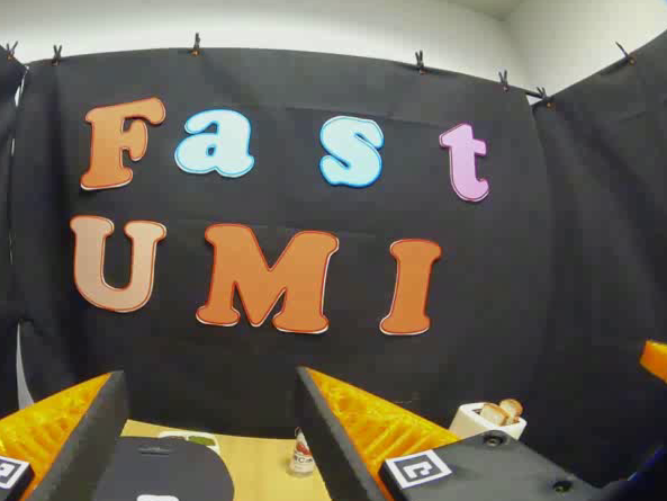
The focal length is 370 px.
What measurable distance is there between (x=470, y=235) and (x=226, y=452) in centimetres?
93.6

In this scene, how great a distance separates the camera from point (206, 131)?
936 millimetres

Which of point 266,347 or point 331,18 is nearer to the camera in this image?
point 266,347

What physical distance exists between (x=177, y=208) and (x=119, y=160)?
262mm

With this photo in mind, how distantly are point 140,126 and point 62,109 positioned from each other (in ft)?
1.10

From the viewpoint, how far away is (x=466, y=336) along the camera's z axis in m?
1.00

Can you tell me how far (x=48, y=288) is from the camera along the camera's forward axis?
33.71 inches

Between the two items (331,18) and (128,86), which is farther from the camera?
(331,18)

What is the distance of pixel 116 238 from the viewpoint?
87.3 centimetres

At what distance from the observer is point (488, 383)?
3.293 ft

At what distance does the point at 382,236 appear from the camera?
98.9 cm

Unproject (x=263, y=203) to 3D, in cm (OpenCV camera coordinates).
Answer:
(-18.6, -14.4, 94.6)

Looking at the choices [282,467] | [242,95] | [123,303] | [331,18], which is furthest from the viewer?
[331,18]

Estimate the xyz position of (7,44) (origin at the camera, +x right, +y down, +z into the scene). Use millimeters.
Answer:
(-1085, -865, 671)

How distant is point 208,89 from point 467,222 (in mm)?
907

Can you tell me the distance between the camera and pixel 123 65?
2.987 ft

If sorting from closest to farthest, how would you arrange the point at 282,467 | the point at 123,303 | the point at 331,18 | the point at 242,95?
1. the point at 282,467
2. the point at 123,303
3. the point at 242,95
4. the point at 331,18

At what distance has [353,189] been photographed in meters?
0.99

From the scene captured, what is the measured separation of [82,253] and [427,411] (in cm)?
117.1

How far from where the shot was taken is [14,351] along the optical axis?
0.79 m

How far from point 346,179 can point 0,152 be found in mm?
1113

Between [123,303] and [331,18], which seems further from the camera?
[331,18]

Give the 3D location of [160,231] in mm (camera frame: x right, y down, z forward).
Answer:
(-467, -56, 889)
